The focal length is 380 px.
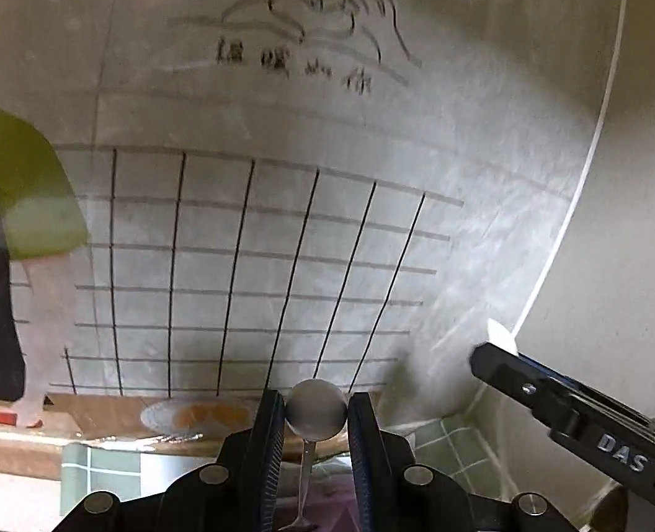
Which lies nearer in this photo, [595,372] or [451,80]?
[451,80]

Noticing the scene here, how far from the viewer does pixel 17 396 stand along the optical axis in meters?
0.223

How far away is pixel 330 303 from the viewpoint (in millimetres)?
281

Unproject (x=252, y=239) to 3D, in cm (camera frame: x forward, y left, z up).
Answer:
(23.7, 4.7, 1.7)

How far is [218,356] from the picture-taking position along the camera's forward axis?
0.271 metres

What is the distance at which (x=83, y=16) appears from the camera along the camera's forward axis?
0.457 ft

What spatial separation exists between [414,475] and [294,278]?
0.200 m

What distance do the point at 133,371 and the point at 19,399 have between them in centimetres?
11.6

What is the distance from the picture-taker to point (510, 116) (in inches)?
9.99

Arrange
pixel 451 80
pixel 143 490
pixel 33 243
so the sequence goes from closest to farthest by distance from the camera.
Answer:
pixel 33 243 → pixel 451 80 → pixel 143 490

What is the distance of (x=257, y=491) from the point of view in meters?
0.067

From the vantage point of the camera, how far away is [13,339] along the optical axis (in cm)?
20.4

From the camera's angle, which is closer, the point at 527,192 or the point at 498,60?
the point at 498,60

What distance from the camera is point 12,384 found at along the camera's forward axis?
21.7cm

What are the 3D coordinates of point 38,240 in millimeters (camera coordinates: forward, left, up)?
(186, 177, 20)

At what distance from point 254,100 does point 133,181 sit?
8.2 cm

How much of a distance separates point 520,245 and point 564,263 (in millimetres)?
62
